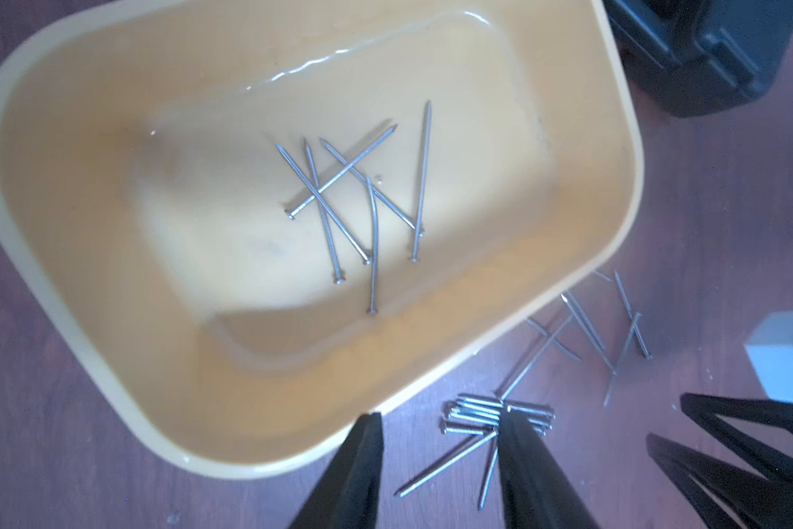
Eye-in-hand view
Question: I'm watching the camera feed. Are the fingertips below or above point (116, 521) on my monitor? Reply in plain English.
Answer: In the picture, the fingertips are above point (116, 521).

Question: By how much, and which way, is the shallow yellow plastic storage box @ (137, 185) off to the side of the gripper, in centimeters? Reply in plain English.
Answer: The off-center distance of the shallow yellow plastic storage box @ (137, 185) from the gripper centerline is 14.5 centimeters to the left.

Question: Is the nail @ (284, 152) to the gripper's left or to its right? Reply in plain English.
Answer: With respect to the fingers, the nail @ (284, 152) is located on the left.

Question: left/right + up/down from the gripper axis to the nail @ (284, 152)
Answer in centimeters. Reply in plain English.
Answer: The alignment correction needed for the nail @ (284, 152) in gripper coordinates is 8.3 centimeters to the left and 3.5 centimeters up.

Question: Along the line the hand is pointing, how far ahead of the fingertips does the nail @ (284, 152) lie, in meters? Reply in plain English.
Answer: For the fingertips to be even with the nail @ (284, 152), the arm must advance 0.119 meters.

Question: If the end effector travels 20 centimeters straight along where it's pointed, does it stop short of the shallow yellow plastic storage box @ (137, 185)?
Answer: No.

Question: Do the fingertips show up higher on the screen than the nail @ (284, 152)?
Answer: No.

